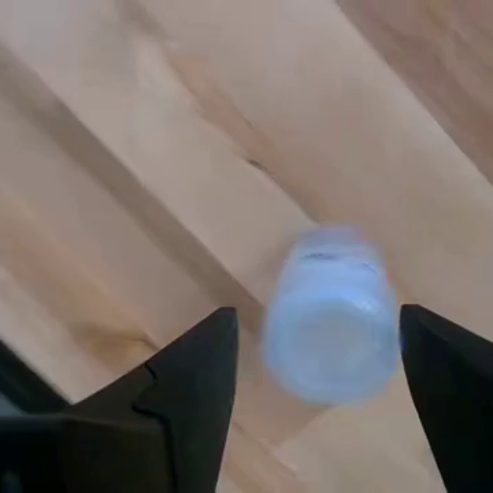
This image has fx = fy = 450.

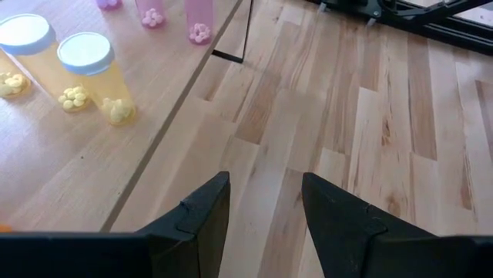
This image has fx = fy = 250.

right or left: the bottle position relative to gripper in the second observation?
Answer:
Left.
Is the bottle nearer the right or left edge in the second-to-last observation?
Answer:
Right.
